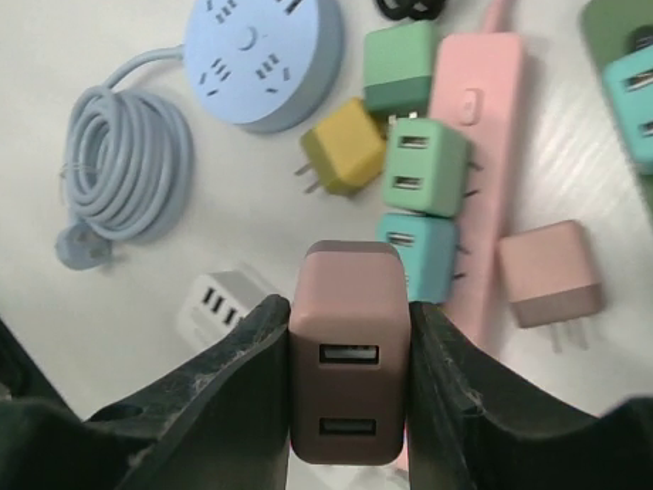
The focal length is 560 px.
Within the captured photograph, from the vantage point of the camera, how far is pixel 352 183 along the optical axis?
31.9 centimetres

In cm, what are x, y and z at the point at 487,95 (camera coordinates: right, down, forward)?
(7.9, -7.3, 26.9)

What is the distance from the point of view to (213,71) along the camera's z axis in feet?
1.19

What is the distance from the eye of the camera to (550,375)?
27.8cm

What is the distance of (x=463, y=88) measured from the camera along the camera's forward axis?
27.6 centimetres

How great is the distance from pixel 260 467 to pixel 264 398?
0.039 ft

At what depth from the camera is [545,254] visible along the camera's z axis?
0.26 meters

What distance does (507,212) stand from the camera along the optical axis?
0.926 ft

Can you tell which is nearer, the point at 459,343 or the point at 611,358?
the point at 459,343

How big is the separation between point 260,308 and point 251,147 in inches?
10.47

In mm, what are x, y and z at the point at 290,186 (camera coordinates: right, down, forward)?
(-23, -38, 364)

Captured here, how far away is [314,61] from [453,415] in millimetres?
280

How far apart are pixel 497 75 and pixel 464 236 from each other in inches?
3.16

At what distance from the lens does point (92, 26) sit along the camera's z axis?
0.47m

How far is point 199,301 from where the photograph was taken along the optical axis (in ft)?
1.20

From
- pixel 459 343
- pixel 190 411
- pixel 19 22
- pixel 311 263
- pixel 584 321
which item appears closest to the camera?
pixel 190 411

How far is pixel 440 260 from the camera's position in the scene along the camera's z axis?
25.3cm

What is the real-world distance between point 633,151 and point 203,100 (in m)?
0.26

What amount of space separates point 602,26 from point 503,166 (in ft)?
0.25

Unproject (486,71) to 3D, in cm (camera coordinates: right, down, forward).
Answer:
(7.9, -8.6, 27.0)

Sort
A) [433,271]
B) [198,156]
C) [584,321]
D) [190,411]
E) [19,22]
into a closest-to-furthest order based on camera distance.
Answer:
1. [190,411]
2. [433,271]
3. [584,321]
4. [198,156]
5. [19,22]

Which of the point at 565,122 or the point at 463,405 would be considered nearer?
the point at 463,405

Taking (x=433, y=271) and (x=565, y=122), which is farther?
(x=565, y=122)
